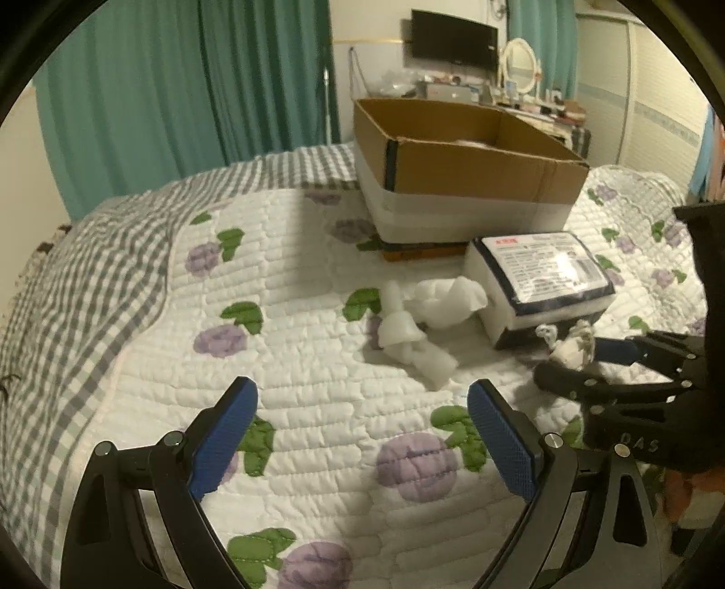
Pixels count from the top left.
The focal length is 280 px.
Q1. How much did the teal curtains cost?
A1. The photo doesn't show what the curtains cost, so I can't tell.

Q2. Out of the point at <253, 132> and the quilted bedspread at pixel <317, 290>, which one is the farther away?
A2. the point at <253, 132>

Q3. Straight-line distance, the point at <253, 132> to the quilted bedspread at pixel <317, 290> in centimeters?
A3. 206.0 cm

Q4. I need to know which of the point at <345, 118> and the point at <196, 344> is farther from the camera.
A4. the point at <345, 118>

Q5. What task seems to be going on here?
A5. Grippers seem to be handling small items on a bed, perhaps crumpled white tissues or the packs near a cardboard box, though the exact goal isn't clear.

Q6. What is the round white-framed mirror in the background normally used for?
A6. It is normally used for looking at your own reflection, such as when grooming or putting on makeup.

